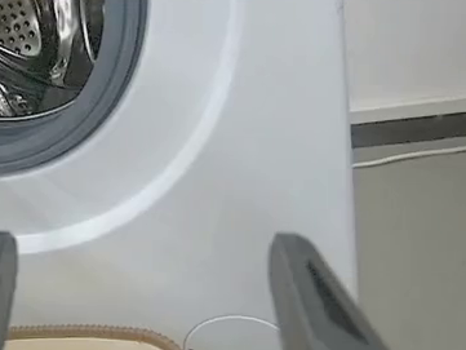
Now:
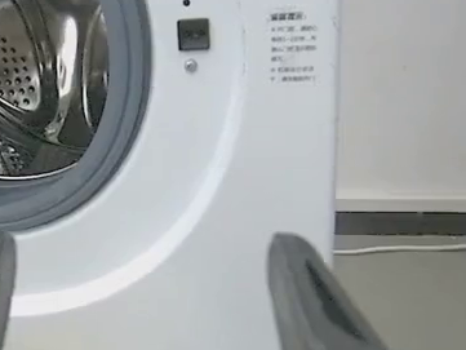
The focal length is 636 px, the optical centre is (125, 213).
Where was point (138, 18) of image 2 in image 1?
out of view
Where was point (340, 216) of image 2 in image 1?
[356, 128]
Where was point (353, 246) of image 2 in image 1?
[372, 157]
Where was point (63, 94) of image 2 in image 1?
[64, 37]
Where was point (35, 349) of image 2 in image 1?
[59, 284]
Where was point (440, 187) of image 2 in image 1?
[457, 88]
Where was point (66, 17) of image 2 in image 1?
out of view
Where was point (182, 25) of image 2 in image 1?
out of view
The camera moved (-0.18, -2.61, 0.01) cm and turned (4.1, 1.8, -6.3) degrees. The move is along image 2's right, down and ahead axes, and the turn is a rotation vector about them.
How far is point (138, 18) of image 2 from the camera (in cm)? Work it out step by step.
In image 1: out of view, so can't triangulate
Depth by eye ≈ 45.0 cm
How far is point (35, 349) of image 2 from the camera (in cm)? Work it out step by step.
In image 1: (59, 284)
Lens distortion: small
Corrected for the turn = (59, 284) rotated by (-4.1, -1.8, 6.3) degrees = (28, 322)
Parallax in y = 322 - 349 = -27 px
Pixels from centre = 322 - 213 = 109 px
Depth = (focal length × move down - pixels from centre × move ahead) / parallax = (636 × (-2.61) - 109 × 0.01) / (-27) = (-1659.96 - 1.09) / (-27) = -1661.05 / (-27) = 61.5 cm
